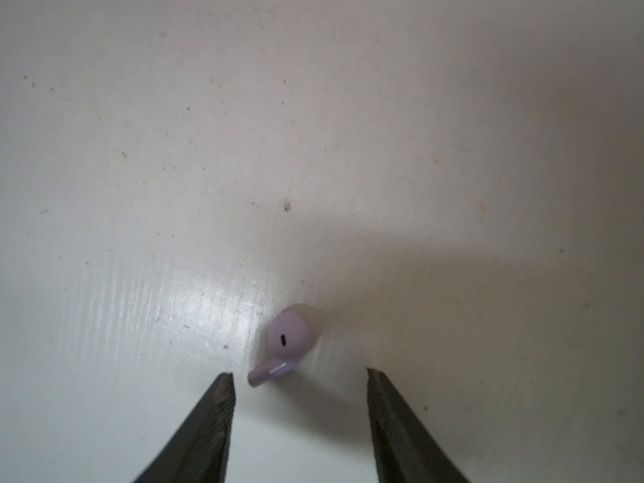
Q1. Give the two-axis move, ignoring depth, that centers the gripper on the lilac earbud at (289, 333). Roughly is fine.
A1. left 0 cm / up 1 cm

